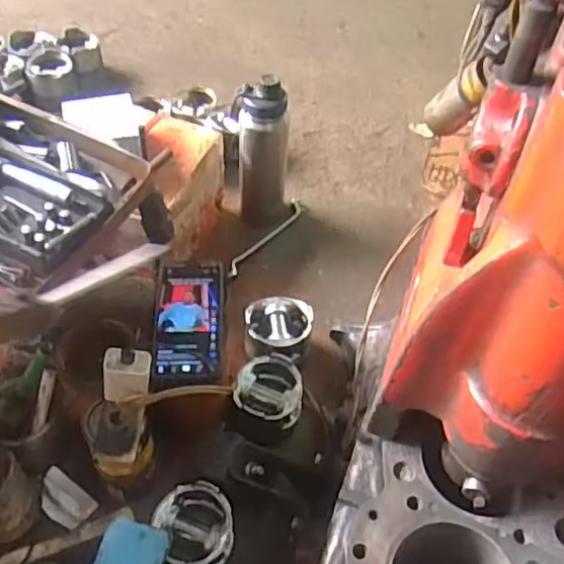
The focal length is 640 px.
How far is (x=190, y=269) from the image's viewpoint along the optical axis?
0.770 metres

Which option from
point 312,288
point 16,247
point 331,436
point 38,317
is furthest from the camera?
point 312,288

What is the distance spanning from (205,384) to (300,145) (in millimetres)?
697

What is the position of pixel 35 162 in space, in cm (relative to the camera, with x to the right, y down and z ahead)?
(-24.3, -11.8, 62.2)

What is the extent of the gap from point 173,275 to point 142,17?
101.3 cm

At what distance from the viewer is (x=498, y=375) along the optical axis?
1.316ft

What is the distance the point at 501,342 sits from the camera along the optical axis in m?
0.390

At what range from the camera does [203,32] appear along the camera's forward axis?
4.925 ft

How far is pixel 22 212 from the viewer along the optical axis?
0.582 m

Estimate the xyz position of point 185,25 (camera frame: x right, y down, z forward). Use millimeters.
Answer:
(-229, -609, 1510)

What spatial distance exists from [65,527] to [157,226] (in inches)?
15.19

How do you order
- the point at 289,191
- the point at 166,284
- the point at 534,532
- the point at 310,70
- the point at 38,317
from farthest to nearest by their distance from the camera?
the point at 310,70, the point at 289,191, the point at 166,284, the point at 534,532, the point at 38,317

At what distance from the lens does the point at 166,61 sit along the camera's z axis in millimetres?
1431

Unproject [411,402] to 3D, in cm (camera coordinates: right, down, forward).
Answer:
(9.9, 9.2, 48.9)

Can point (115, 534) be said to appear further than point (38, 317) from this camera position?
Yes

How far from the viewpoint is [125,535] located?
2.332 feet

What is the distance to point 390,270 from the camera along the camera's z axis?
0.795 meters

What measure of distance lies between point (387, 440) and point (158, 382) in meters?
0.271

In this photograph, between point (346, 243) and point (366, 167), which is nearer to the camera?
point (346, 243)

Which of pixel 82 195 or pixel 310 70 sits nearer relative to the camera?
pixel 82 195

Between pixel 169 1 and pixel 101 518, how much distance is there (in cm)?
128.2

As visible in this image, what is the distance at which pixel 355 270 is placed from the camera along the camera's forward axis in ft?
3.493
